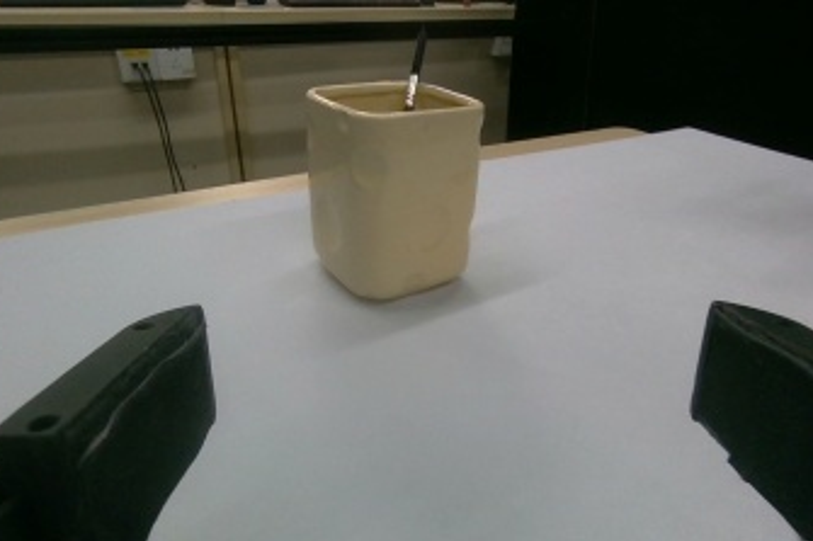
> How long is the beige cup near (x=391, y=156) at its longest point? Answer in a sentence.
My estimate is 13.4cm.
> Determine the physical width of the beige cup near (x=391, y=156). Tell me briefly.
Approximately 9.4cm.
